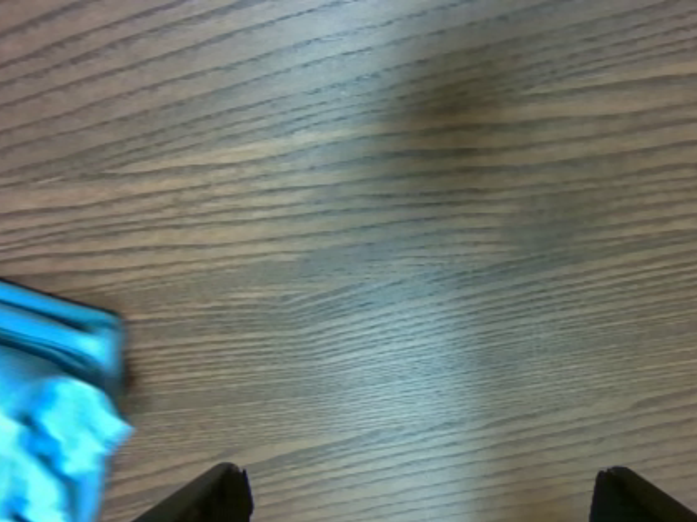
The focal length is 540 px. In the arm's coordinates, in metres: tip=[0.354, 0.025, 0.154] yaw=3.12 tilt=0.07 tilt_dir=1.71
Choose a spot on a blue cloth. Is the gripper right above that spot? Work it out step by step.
Blue cloth: pixel (9, 426)
Going straight down, the gripper lands at: (417, 201)
Gap right in the image ≈ -0.204 m
Gap up in the image ≈ -0.108 m
Image right, in the arm's axes = (cos(yaw), sin(yaw)) = (cos(3.12), sin(3.12)) = (-1.000, 0.022)
Image up, in the arm's axes = (-sin(yaw), cos(yaw)) = (-0.022, -1.000)
Move = gap right * image right + gap up * image up = -0.204 * (-1.000, 0.022) + (-0.108) * (-0.022, -1.000) = (0.206, 0.104) m
New position = tip + move = (0.354, 0.025) + (0.206, 0.104) = (0.560, 0.129) m
Length of the move = sqrt(0.206^2 + 0.104^2) = 0.231 m
Lined up (within 0.02 m)? 0.231 >= 0.02, so no
